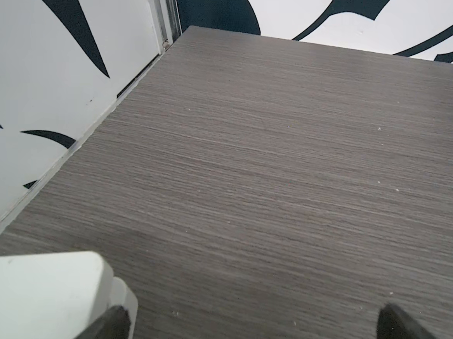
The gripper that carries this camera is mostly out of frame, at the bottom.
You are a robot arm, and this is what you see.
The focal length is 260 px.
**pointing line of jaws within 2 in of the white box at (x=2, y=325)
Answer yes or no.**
no

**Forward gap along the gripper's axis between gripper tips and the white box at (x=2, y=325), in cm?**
0.7 cm

